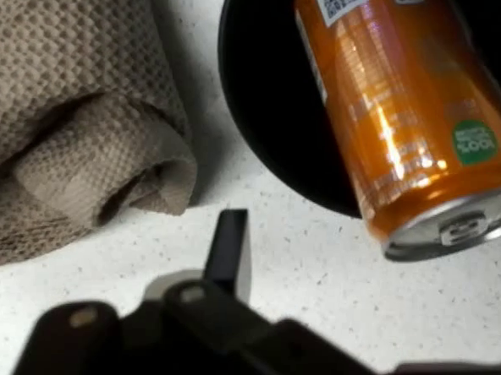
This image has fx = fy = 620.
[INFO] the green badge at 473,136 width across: 0.012 metres.
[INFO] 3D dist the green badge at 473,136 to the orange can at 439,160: 0.012 metres.
